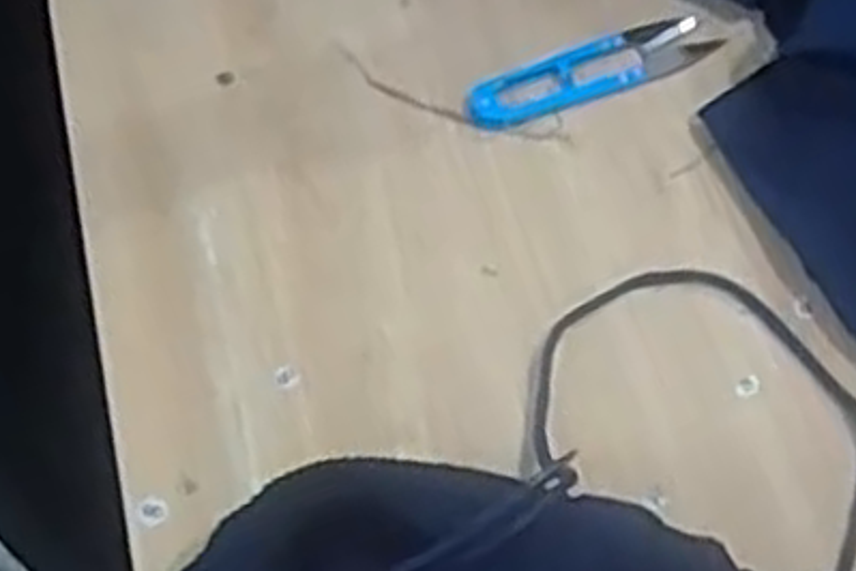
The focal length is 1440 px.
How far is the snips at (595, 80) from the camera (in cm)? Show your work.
Endpoints: (462, 115), (719, 30)
True size ≈ 12.2 cm
Apparent size = √((719 - 462)² + (115 - 30)²) = 271 px
Depth = focal length · true size / apparent size = 1440 · 12.2 / 271 = 64.8 cm
